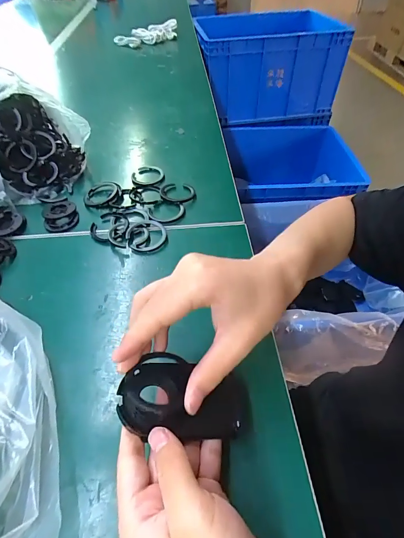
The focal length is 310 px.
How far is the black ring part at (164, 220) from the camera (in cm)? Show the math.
Edges: (148, 217), (185, 210)
True size ~ 5.1 cm
Apparent size = sqrt((185 - 148)**2 + (217 - 210)**2) = 38 px
Distance from the camera = focal length * true size / apparent size = 310 * 5.1 / 38 = 41.6 cm
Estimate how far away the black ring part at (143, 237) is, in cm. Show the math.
Edges: (125, 237), (167, 237)
True size ~ 5.3 cm
Apparent size = 167 - 125 = 42 px
Distance from the camera = focal length * true size / apparent size = 310 * 5.3 / 42 = 39.1 cm
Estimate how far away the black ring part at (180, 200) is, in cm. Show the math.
Edges: (159, 192), (196, 195)
True size ~ 5.3 cm
Apparent size = sqrt((196 - 159)**2 + (195 - 192)**2) = 37 px
Distance from the camera = focal length * true size / apparent size = 310 * 5.3 / 37 = 44.4 cm
